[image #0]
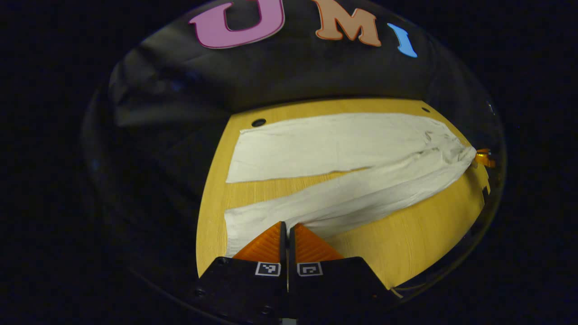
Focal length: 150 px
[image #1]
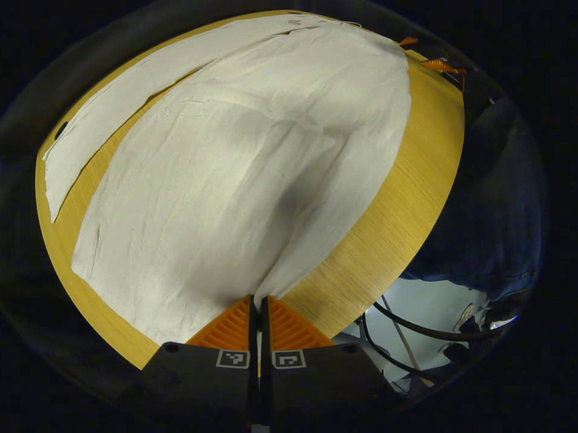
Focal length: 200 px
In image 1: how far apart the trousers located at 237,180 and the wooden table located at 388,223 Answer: 5.3 inches
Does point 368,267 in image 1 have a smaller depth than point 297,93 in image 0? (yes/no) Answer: Yes
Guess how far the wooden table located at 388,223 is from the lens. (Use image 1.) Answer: 6.1 inches
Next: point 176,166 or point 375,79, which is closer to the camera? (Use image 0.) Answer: Point 375,79
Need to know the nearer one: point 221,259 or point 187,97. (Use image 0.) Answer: Point 221,259
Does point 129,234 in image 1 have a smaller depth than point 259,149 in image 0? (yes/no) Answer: Yes
